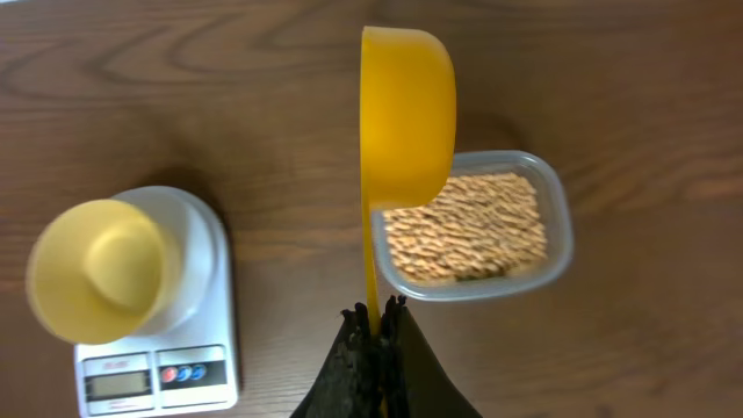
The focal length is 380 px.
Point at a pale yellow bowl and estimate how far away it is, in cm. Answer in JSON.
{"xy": [101, 274], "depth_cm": 35.3}
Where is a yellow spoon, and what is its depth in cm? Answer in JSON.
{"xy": [409, 92], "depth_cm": 10.5}
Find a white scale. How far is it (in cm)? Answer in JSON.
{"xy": [158, 373], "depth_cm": 35.7}
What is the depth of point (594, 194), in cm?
38.6
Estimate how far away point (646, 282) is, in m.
0.370
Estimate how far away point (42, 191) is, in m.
0.412
